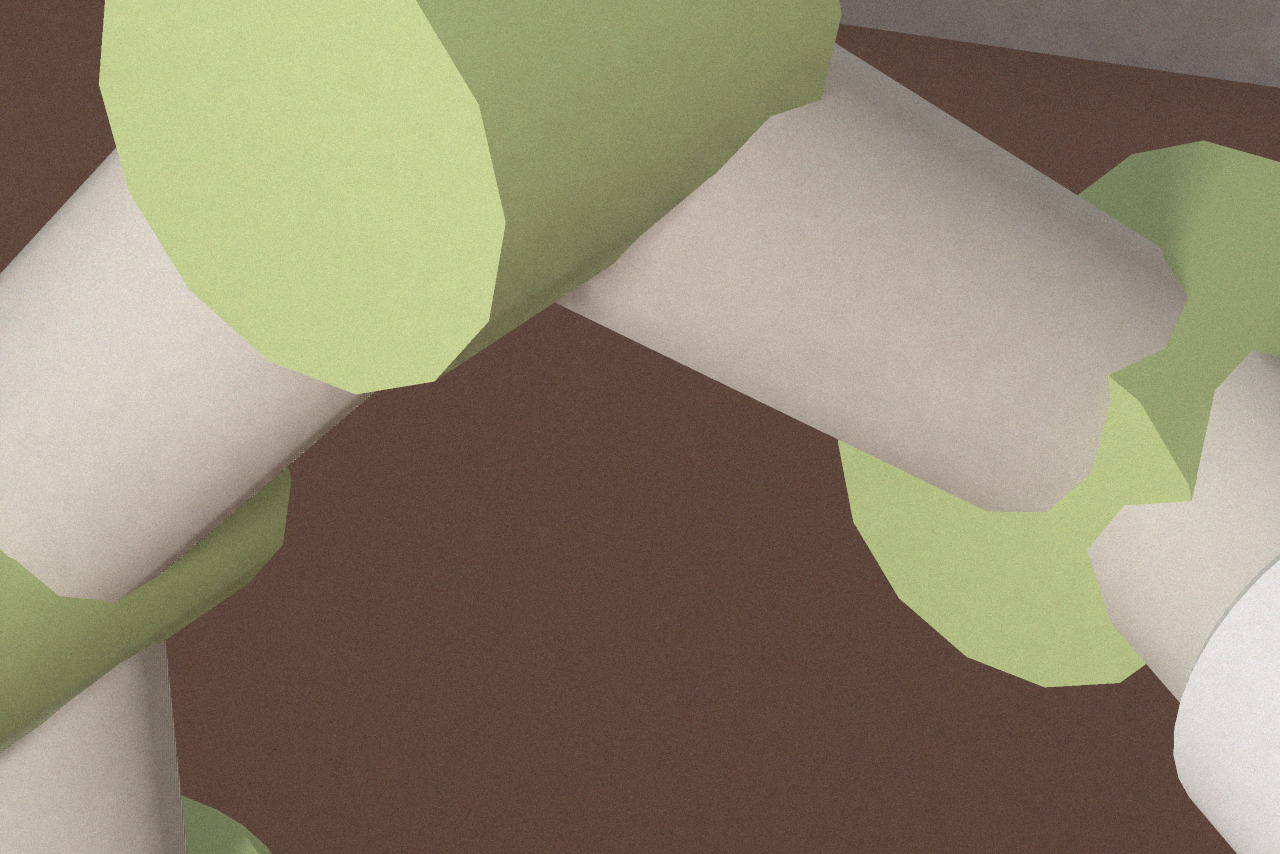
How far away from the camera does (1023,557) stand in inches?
22.91

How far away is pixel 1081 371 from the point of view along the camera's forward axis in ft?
1.796

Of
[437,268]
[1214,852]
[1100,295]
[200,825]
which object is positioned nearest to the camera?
[437,268]

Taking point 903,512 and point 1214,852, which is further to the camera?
point 1214,852

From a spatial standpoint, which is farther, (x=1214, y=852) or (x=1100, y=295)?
(x=1214, y=852)

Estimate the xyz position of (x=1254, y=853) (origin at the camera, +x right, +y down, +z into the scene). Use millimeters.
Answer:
(98, 68, 531)

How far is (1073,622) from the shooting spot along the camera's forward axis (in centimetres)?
58.2

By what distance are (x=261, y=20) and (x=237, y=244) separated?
0.037m

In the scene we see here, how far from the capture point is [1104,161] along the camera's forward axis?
9.042 ft

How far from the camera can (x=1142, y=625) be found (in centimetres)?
56.3

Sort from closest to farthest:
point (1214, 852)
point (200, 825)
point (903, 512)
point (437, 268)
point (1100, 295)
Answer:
point (437, 268)
point (1100, 295)
point (903, 512)
point (200, 825)
point (1214, 852)

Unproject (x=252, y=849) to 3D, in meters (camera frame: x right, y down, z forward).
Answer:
(-0.078, 0.085, 0.670)

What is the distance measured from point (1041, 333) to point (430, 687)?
5.321 feet

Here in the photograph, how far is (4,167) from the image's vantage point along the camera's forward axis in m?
2.763

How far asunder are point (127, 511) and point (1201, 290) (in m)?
0.188

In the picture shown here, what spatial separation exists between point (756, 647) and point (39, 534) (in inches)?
64.31

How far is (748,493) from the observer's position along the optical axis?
2329 mm

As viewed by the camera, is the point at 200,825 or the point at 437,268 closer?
the point at 437,268

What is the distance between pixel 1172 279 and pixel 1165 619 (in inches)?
2.39

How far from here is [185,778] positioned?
205.8 centimetres

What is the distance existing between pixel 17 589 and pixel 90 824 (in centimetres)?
6.8

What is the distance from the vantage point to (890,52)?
293.8cm

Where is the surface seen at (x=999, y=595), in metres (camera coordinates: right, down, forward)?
(0.064, 0.030, 0.589)
